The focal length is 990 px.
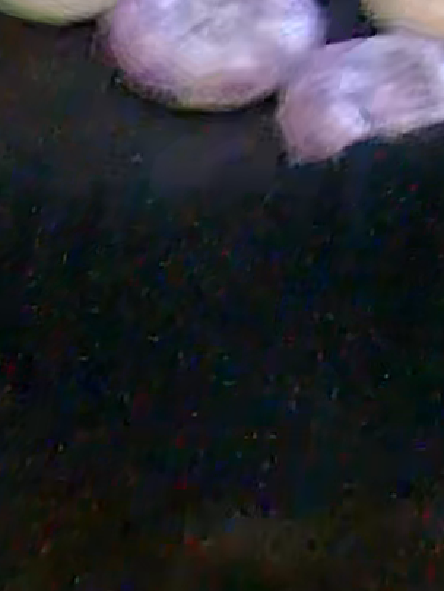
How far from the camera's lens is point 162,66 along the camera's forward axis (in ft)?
1.640

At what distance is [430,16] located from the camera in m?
0.521

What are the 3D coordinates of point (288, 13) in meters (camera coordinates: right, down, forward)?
(0.035, -0.149, 0.515)

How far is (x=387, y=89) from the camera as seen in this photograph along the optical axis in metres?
0.487

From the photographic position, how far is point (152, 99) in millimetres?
499

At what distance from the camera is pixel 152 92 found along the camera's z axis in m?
0.499

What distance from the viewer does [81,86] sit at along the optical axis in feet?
1.682

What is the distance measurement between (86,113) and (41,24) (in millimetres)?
59

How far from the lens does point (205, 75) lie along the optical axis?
0.498 meters

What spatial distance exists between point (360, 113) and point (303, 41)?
0.055 m

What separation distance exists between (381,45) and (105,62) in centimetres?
14.5

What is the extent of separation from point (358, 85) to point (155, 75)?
10.3cm

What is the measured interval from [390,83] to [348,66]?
0.94 inches

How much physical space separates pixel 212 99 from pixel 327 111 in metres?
0.059

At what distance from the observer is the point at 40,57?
524mm

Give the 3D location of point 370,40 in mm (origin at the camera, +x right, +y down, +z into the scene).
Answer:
(76, -132, 501)

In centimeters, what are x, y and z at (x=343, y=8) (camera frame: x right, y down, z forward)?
(6.5, -15.3, 51.8)

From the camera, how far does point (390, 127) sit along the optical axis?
476 mm
